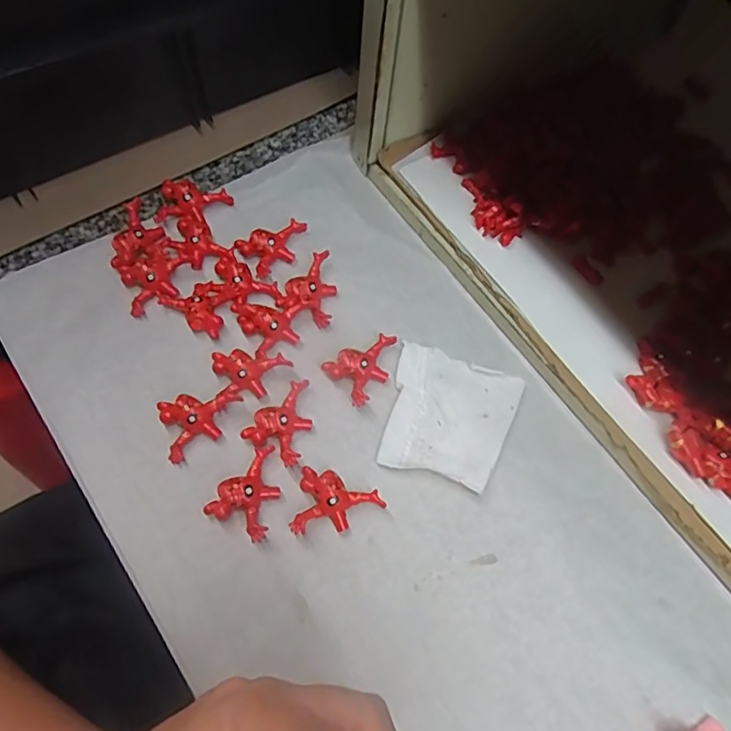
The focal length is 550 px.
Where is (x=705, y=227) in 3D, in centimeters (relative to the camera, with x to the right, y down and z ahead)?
(22.8, -9.2, 36.8)

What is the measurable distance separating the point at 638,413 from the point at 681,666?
13.0 centimetres

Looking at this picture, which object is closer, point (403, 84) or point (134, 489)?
point (134, 489)

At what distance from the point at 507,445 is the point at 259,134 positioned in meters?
0.275

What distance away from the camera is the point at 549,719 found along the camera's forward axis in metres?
0.265

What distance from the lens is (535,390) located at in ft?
1.099

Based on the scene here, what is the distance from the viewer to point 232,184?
369 mm

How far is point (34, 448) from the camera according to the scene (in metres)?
0.668

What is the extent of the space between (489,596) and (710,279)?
0.801ft

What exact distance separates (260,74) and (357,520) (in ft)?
1.037

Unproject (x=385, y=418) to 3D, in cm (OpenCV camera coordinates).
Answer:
(1.2, 3.1, 32.0)

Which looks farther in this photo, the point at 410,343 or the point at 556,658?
the point at 410,343

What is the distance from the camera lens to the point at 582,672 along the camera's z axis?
0.274m

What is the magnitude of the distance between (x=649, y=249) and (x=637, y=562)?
0.197m

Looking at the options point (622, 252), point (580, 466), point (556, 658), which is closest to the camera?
point (556, 658)

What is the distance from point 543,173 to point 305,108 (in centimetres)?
17.6

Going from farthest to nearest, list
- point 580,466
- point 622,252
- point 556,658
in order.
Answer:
point 622,252
point 580,466
point 556,658

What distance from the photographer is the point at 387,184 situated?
0.381 meters

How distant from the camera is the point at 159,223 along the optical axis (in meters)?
0.355

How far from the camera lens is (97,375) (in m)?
0.321

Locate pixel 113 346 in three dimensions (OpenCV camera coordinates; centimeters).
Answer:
(-15.1, -1.1, 33.0)

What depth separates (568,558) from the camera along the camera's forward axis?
0.298 metres

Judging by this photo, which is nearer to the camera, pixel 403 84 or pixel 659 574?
pixel 659 574
